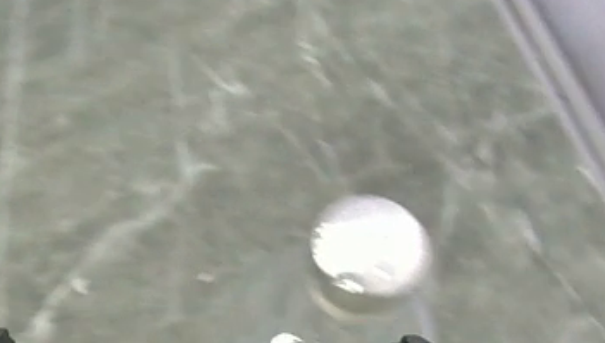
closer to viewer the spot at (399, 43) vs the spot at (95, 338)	The spot at (95, 338)
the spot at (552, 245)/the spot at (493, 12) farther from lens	The spot at (493, 12)
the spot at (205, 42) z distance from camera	545 millimeters
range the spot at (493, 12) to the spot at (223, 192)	248 millimeters
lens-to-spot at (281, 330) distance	289 millimeters
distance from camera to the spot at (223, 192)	487 millimeters
